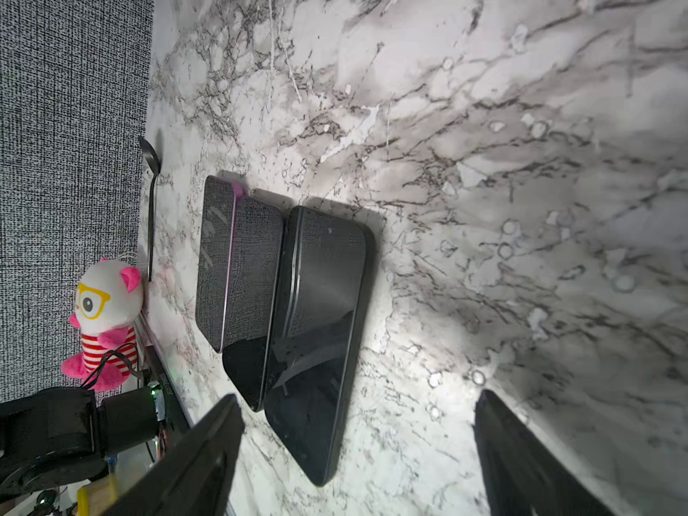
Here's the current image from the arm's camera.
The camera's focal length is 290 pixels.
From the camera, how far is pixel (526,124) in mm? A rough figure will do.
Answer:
about 98mm
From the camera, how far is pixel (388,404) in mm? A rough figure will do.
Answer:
about 145mm
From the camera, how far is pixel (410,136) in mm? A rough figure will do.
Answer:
about 132mm
